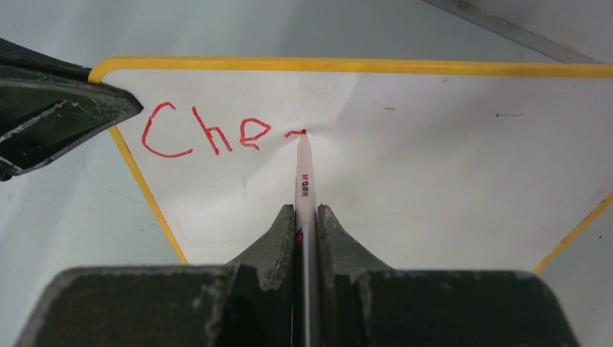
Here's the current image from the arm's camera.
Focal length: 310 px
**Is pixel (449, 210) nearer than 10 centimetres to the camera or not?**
No

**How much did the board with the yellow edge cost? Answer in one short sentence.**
The photo can't show what the board cost.

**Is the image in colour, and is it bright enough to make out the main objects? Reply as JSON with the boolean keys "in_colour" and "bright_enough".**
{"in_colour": true, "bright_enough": true}

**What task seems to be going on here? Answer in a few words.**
Writing on a whiteboard

